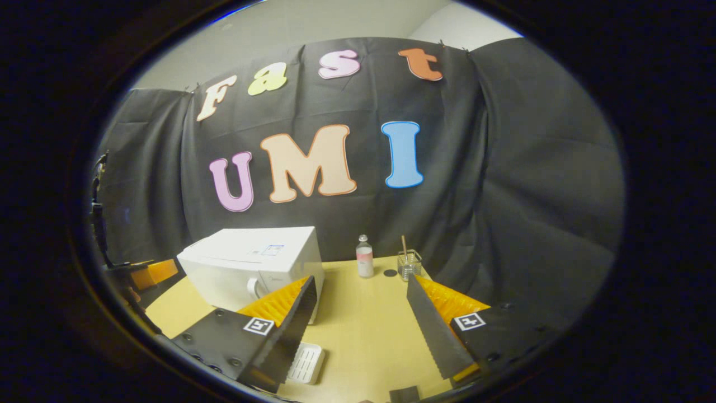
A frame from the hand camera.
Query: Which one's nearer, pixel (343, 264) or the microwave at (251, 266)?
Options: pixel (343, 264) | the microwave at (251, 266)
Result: the microwave at (251, 266)
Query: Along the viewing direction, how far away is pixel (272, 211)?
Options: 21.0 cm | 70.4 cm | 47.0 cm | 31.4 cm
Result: 70.4 cm
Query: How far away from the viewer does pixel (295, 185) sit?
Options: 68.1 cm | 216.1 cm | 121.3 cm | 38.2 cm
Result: 68.1 cm
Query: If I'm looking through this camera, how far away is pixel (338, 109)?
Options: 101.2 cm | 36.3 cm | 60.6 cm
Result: 60.6 cm
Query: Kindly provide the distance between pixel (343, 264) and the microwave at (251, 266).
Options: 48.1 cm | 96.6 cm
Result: 48.1 cm
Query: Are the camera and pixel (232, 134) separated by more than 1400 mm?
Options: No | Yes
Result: No
